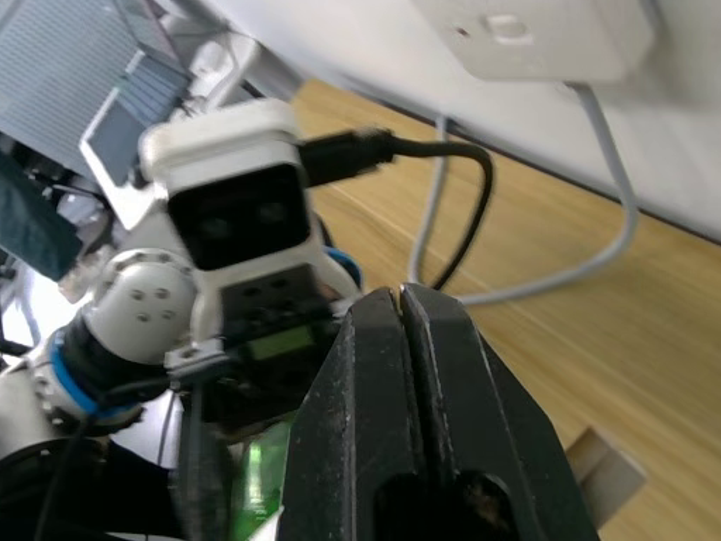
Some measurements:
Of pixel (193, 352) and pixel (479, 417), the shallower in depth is pixel (479, 417).
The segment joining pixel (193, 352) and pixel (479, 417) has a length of 0.14 meters.
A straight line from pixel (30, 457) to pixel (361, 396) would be 0.31 meters long.
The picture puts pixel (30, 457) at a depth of 0.30 meters.
